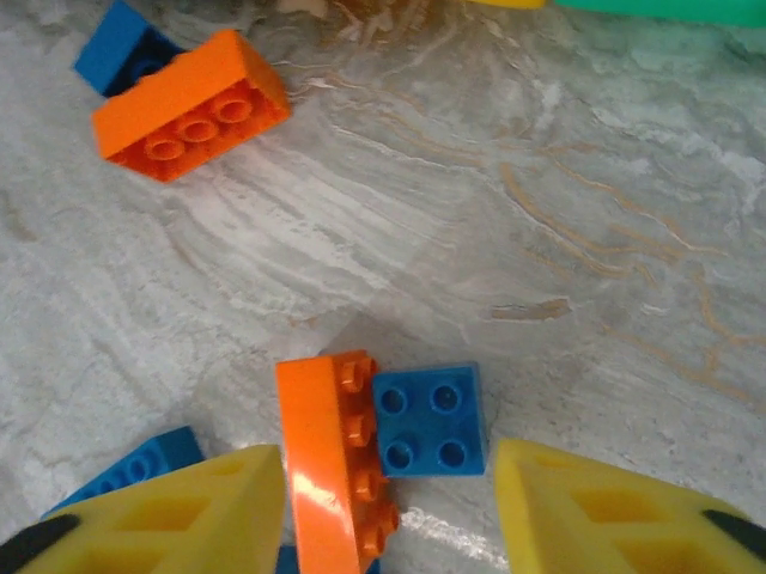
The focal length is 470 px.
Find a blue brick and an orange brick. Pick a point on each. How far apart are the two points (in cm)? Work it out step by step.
Blue brick: pixel (431, 419), depth ~ 13.8 cm
Orange brick: pixel (326, 460), depth ~ 13.6 cm
Gap in the image plane ~ 3.3 cm
Depth gap = 13.8 - 13.6 = 0.2 cm
Distance = sqrt(gap in the image plane**2 + depth gap**2) = sqrt(3.3**2 + 0.2**2) = 3.3 cm
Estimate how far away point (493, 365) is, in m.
0.154
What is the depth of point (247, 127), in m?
0.182
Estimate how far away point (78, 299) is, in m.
0.206
